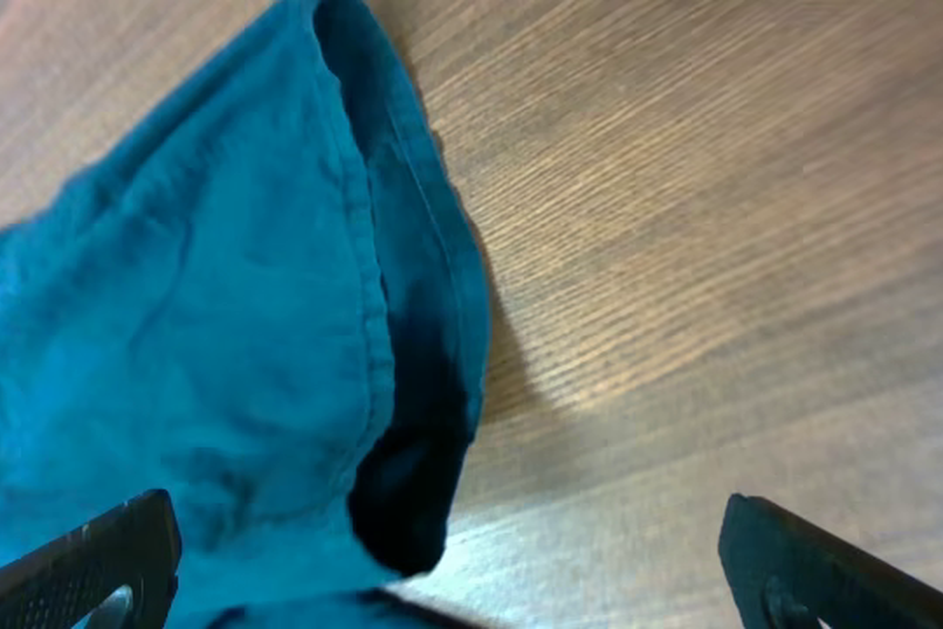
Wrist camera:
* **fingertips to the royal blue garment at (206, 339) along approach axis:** 16.1 cm.
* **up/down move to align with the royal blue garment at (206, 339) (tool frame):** 4.9 cm down.
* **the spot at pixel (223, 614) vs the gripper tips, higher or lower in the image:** Lower.
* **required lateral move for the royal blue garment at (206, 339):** Left.
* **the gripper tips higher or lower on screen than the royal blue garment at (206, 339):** Lower.
